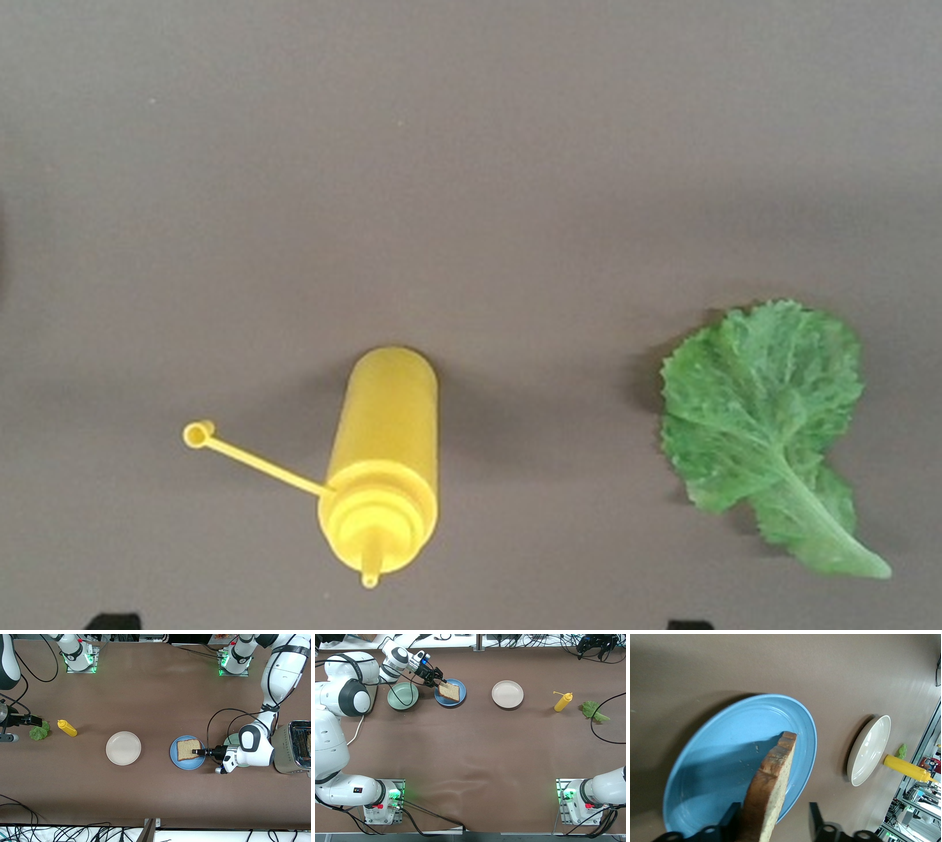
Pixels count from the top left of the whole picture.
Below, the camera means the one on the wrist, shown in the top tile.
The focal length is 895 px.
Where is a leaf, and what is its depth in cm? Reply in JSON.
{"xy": [765, 427], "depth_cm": 47.1}
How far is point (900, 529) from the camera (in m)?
0.52
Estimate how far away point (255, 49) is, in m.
0.43
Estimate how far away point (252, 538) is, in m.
0.51
